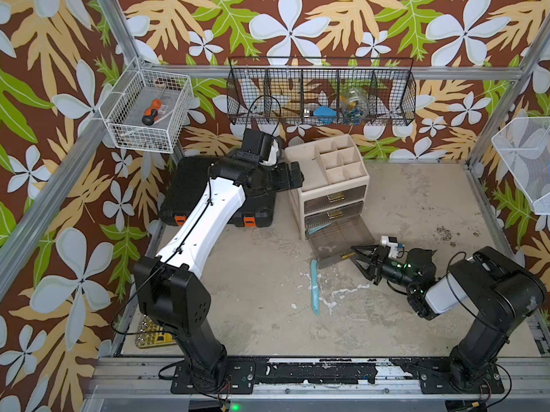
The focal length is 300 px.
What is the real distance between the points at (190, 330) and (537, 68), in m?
1.145
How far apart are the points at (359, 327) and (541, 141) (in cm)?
75.1
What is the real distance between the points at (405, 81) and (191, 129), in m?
0.782
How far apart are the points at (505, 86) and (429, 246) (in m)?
0.591
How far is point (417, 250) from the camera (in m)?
0.748
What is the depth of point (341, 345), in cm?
81.1
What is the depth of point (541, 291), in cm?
49.6
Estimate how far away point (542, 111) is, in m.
0.896
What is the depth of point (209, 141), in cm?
119.5
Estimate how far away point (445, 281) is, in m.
0.632
